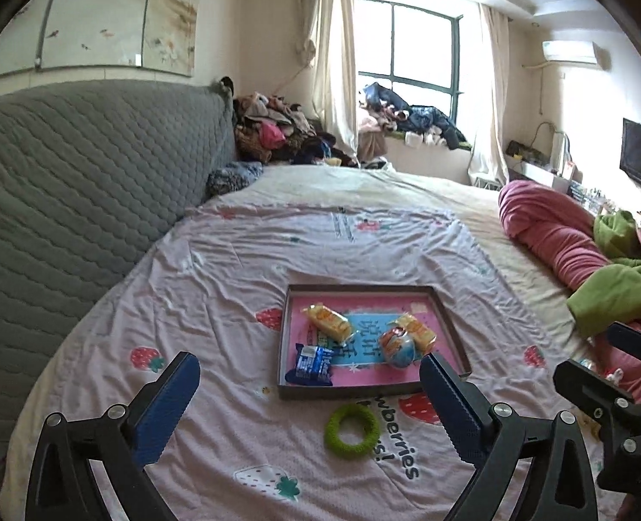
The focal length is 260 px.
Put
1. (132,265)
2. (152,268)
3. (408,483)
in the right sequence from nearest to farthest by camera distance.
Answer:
(408,483) → (152,268) → (132,265)

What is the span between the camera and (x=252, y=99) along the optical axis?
66.55 inches

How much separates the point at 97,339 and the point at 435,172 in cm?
307.8

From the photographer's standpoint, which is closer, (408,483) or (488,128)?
(408,483)

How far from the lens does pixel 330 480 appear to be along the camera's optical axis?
0.230m

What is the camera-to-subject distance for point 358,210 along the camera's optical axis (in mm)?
899

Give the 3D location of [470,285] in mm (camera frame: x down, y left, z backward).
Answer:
(55, -367, -571)

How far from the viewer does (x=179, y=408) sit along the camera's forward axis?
8.1cm

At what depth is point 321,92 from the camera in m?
2.133

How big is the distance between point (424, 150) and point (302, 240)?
2461 mm

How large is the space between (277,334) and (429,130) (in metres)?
2.822

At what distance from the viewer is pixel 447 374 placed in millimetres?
86

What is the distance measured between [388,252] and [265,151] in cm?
127.8

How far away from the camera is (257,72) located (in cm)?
206.3

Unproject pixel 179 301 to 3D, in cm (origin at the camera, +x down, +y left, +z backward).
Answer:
(8.1, 28.8, -48.3)

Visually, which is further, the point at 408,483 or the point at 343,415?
the point at 343,415

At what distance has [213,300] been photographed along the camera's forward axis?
0.498 metres

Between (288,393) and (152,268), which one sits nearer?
(288,393)

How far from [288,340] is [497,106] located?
302.4cm

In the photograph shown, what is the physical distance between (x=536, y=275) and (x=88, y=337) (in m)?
1.173

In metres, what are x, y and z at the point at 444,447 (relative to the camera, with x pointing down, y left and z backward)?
(0.242, -0.167, -0.255)

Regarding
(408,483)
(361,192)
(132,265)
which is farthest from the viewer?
(361,192)

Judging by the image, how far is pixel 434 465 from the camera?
0.770 ft
